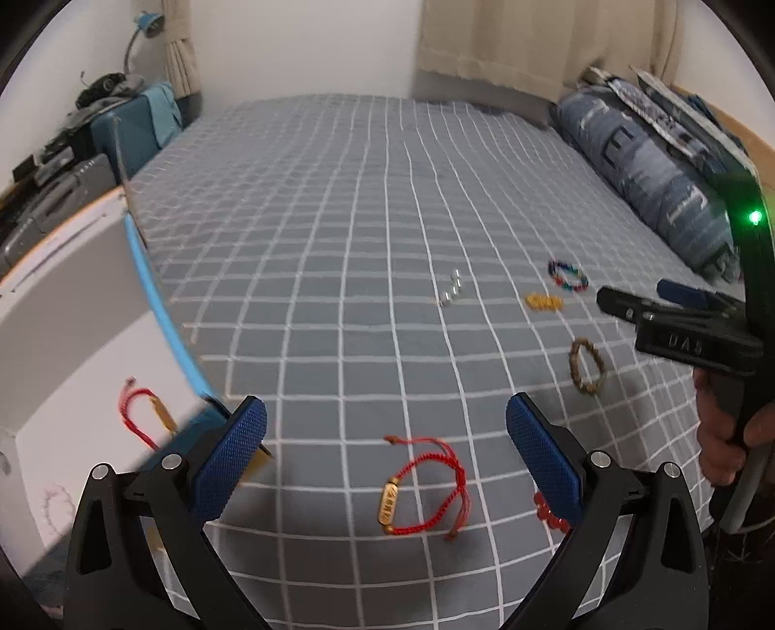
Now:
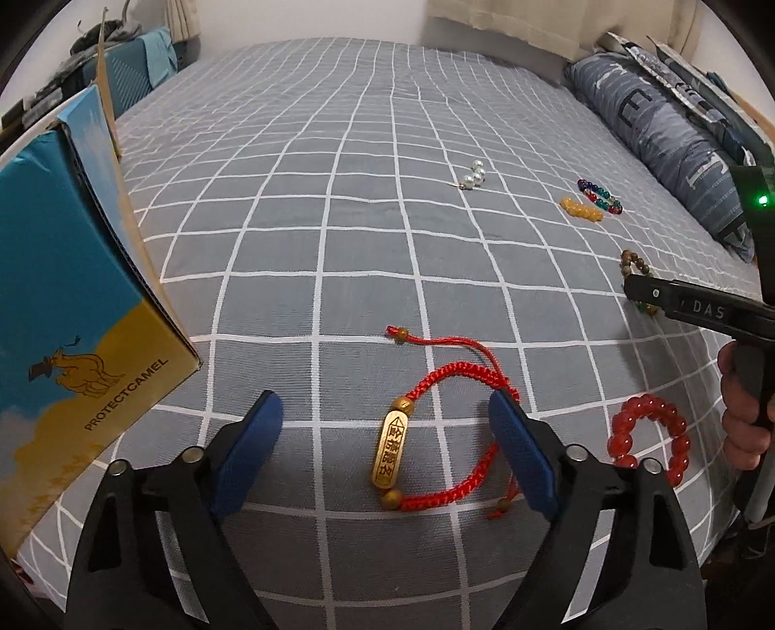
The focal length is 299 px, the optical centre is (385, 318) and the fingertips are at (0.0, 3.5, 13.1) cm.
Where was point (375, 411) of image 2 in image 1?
[378, 483]
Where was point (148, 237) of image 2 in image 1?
[205, 357]
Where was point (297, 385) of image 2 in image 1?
[333, 470]
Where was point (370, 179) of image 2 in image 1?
[370, 304]
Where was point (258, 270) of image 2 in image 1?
[300, 394]
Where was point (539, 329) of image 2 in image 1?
[486, 424]
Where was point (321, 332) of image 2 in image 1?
[346, 438]
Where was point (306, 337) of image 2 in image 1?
[337, 440]
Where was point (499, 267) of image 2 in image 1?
[461, 381]
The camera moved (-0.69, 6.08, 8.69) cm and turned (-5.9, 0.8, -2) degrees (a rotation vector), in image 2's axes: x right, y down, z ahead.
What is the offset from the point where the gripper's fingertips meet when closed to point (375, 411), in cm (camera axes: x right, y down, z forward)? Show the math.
Match in image 1: (378, 483)
Lens distortion: too large to triangulate
Depth by eye ≈ 11.4 cm
Right of the camera ≈ -0.4 cm
Down from the camera ≈ 3.7 cm
From the fingertips = (right, down, depth) - fingertips = (-0.4, 3.7, 11.4) - (0.0, 3.5, 13.1) = (-0.4, 0.2, -1.7) cm
Between the fingers? yes
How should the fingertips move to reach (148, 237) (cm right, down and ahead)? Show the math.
Match in image 1: (205, 357)
Lens distortion: too large to triangulate
Depth by eye ≈ 15.2 cm
Right of the camera ≈ -16.4 cm
Down from the camera ≈ -5.6 cm
From the fingertips = (right, down, depth) - fingertips = (-16.4, -5.6, 15.2) - (0.0, 3.5, 13.1) = (-16.4, -9.1, 2.1) cm
Between the fingers? no
